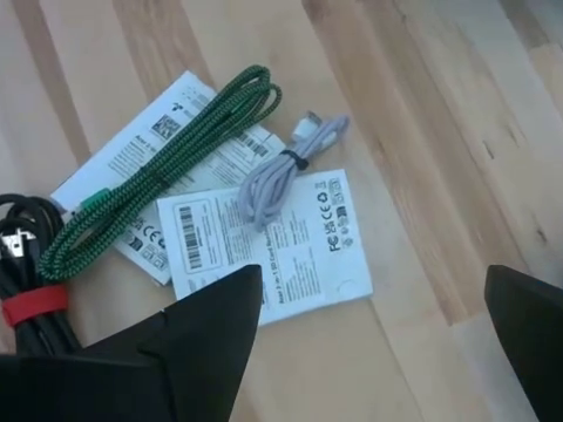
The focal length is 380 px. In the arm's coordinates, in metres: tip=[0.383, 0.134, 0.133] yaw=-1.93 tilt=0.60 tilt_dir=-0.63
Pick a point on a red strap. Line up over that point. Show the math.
Red strap: pixel (35, 305)
Where the gripper would land: (319, 288)
Offset right in the image ~ -0.149 m
Offset up in the image ~ -0.010 m
Image right, in the arm's axes = (cos(yaw), sin(yaw)) = (cos(-1.93), sin(-1.93)) = (-0.352, -0.936)
Image up, in the arm's axes = (-sin(yaw), cos(yaw)) = (0.936, -0.352)
Move = offset right * image right + offset up * image up = -0.149 * (-0.352, -0.936) + (-0.010) * (0.936, -0.352) = (0.043, 0.143) m
Target = tip + move = (0.383, 0.134) + (0.043, 0.143) = (0.426, 0.277) m
Distance to move = sqrt(0.043**2 + 0.143**2) = 0.149 m
Lined up before the move (within 0.02 m)? 0.149 >= 0.02, so no
